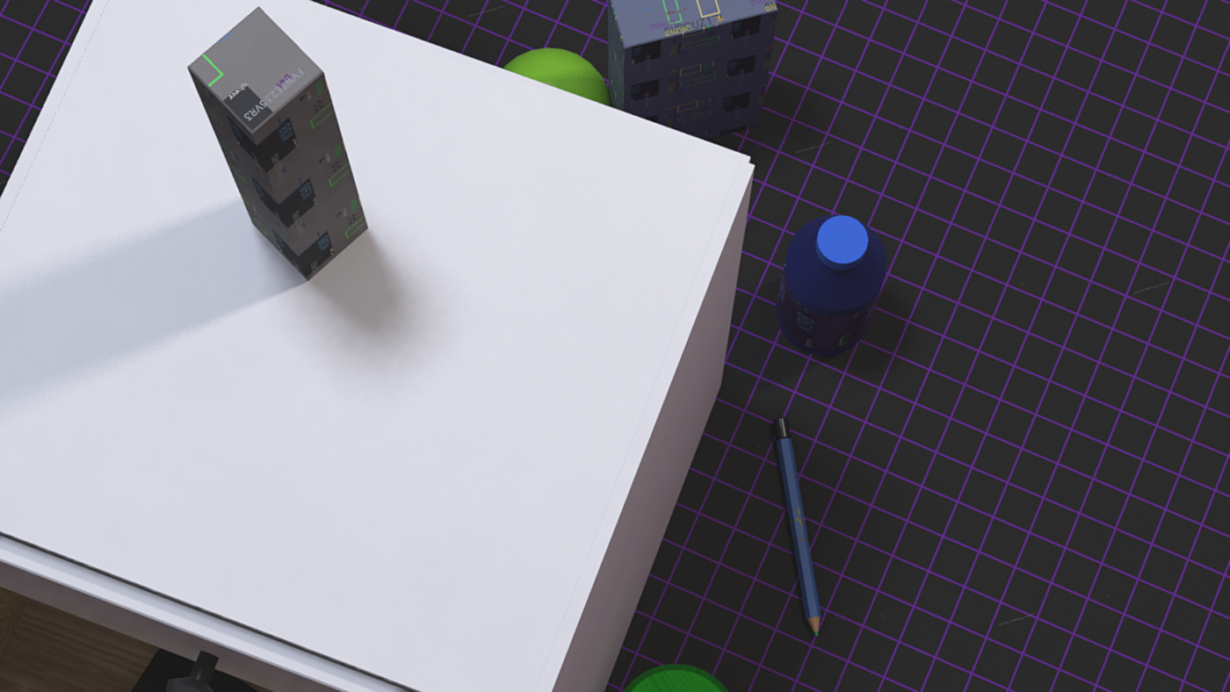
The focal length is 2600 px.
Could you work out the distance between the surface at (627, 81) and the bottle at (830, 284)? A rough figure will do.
0.2 metres
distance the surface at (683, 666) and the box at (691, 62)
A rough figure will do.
0.4 metres
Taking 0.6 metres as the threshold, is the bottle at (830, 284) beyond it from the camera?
Yes
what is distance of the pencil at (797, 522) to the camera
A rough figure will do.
1.6 metres
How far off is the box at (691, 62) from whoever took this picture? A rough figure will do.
1.6 metres
